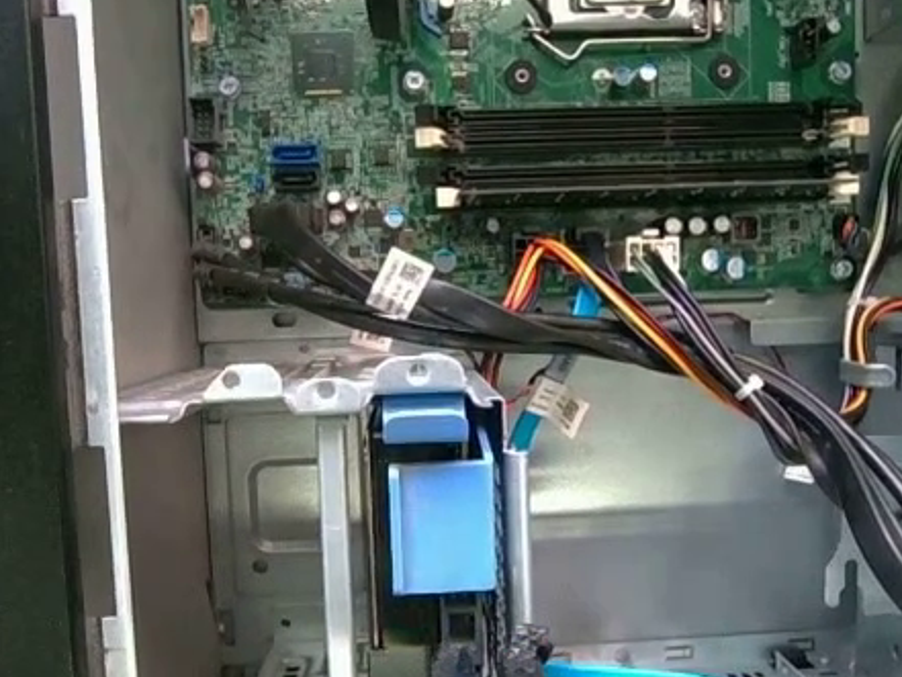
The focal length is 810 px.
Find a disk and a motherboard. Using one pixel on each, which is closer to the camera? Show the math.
Disk: at (444, 498), depth ≈ 16.1 cm
Motherboard: at (602, 68), depth ≈ 29.2 cm
Compare the depths: 16.1 < 29.2
Answer: disk
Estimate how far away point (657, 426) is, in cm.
32.2
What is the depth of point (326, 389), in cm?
15.7
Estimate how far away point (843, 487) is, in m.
0.227
